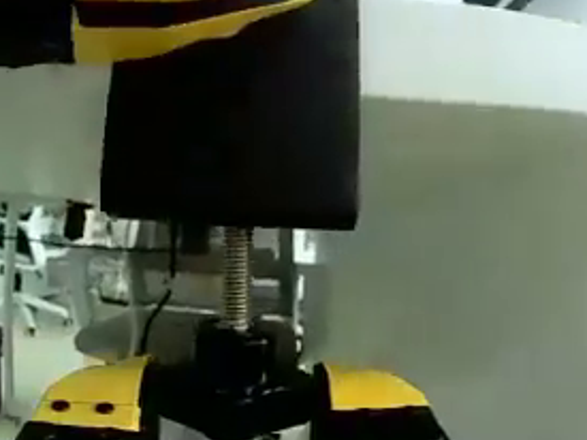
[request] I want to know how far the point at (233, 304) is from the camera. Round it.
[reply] 10 centimetres
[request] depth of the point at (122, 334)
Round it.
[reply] 84 centimetres
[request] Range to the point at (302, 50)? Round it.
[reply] 8 centimetres
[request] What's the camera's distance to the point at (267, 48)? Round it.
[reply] 8 centimetres
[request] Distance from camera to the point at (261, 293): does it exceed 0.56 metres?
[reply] yes
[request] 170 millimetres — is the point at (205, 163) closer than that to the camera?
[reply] yes
